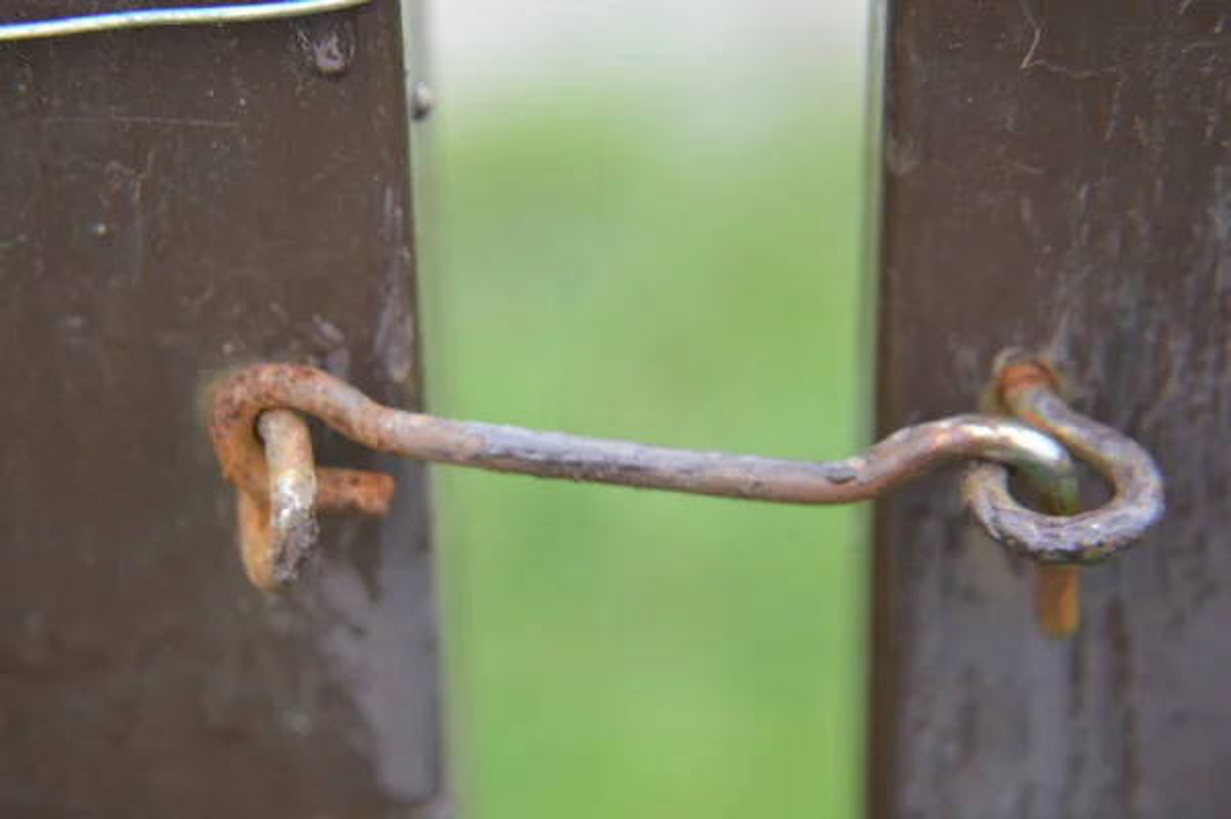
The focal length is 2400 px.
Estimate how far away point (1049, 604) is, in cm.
29.8
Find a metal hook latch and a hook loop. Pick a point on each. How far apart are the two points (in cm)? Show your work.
Metal hook latch: pixel (907, 452), depth ≈ 28.2 cm
Hook loop: pixel (1092, 450), depth ≈ 28.2 cm
Difference in the image plane ≈ 2.2 cm
Depth difference = 28.2 - 28.2 = 0.0 cm
Total distance = sqrt(difference in the image plane^2 + depth difference^2) = sqrt(2.2^2 + 0.0^2) = 2.2 cm
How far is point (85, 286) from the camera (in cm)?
29.9
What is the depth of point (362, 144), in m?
0.288
